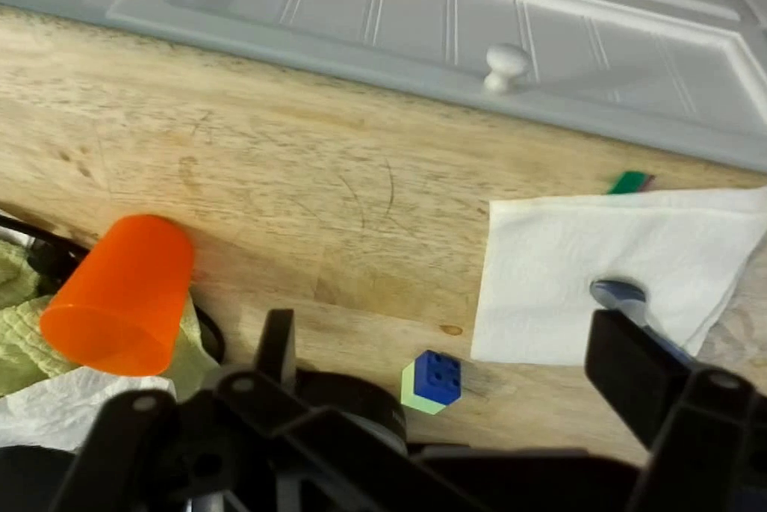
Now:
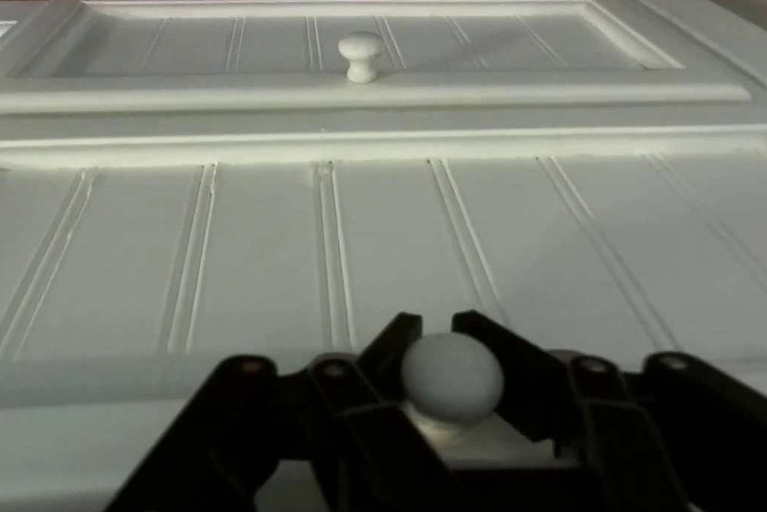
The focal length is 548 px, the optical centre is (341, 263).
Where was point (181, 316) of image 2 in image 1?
[369, 29]
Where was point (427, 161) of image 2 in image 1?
[514, 1]
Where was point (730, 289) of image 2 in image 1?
[663, 96]
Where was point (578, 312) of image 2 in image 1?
[576, 82]
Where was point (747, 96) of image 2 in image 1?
[736, 18]
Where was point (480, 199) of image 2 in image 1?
[540, 26]
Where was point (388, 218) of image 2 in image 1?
[484, 20]
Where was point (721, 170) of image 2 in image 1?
[694, 51]
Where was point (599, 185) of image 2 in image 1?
[614, 38]
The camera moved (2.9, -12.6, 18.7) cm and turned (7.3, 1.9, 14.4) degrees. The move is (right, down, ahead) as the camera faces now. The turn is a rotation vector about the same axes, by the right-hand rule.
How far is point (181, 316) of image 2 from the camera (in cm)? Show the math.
Same point in image 1: (369, 29)
Lens distortion: small
Corrected for the turn = (369, 29) rotated by (-7.3, -1.9, -14.4) degrees = (302, 110)
Disparity in y = 110 - 316 = -206 px
Pixels from centre = 110 - 263 = -153 px
Depth = (focal length * move down - pixels from centre * move ahead) / disparity = (548 * (-12.6) - (-153) * 18.7) / (-206) = (-6904.8 - (-2861.1)) / (-206) = -4043.7 / (-206) = 19.6 cm
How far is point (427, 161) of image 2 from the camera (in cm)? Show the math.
Same point in image 1: (514, 1)
Lens distortion: small
Corrected for the turn = (514, 1) rotated by (-7.3, -1.9, -14.4) degrees = (428, 54)
Disparity in y = 54 - 161 = -107 px
Pixels from centre = 54 - 263 = -209 px
Depth = (focal length * move down - pixels from centre * move ahead) / disparity = (548 * (-12.6) - (-209) * 18.7) / (-107) = (-6904.8 - (-3908.3)) / (-107) = -2996.5 / (-107) = 28.0 cm
